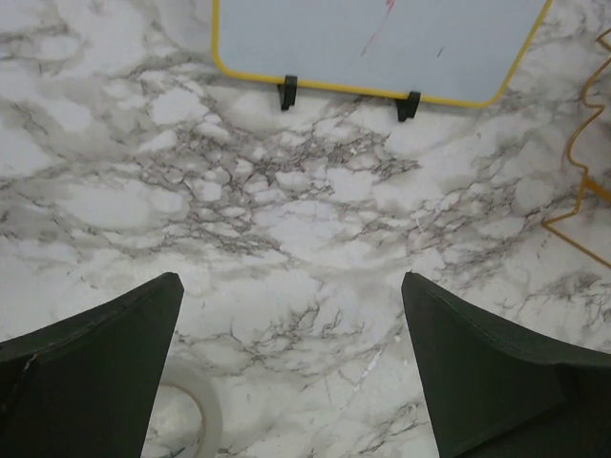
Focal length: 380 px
(1) Are the gripper fingertips closer than 80 centimetres to the white dry-erase board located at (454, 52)? Yes or no?
Solution: yes
(2) How far must the arm move sideways so the gripper is aligned with the marble?
Solution: 15.6 centimetres to the left
(3) gripper pushed 34 centimetres where it points... still short of the marble? Yes or no?
Solution: no
